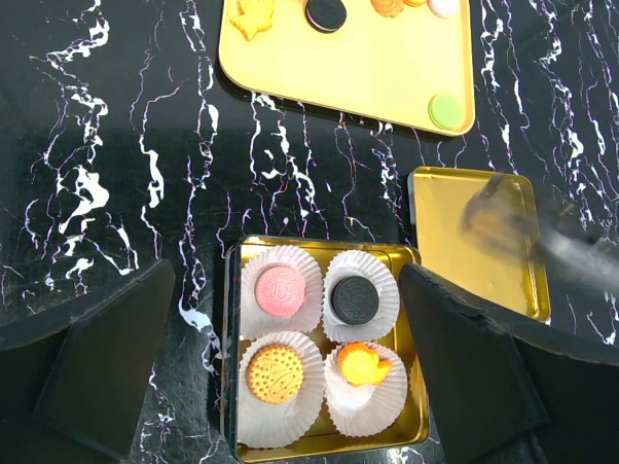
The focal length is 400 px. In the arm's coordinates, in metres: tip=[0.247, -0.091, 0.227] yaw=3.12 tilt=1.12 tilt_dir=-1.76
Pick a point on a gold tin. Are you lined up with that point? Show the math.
Gold tin: at (230, 382)
Where the gripper would land if it went straight down: (208, 296)
Offset right in the picture ≈ 0.013 m
Offset up in the picture ≈ -0.065 m
Picture right, in the arm's axes = (cos(yaw), sin(yaw)) = (cos(3.12), sin(3.12)) = (-1.000, 0.022)
Picture up, in the arm's axes = (-sin(yaw), cos(yaw)) = (-0.022, -1.000)
Move = offset right · picture right + offset up · picture up = 0.013 · (-1.000, 0.022) + (-0.065) · (-0.022, -1.000) = (-0.012, 0.065) m
New position = tip + move = (0.247, -0.091) + (-0.012, 0.065) = (0.235, -0.026) m
Distance to move = √((-0.012)² + 0.065²) = 0.066 m
Lined up (within 0.02 m)? 0.066 ≥ 0.02, so no
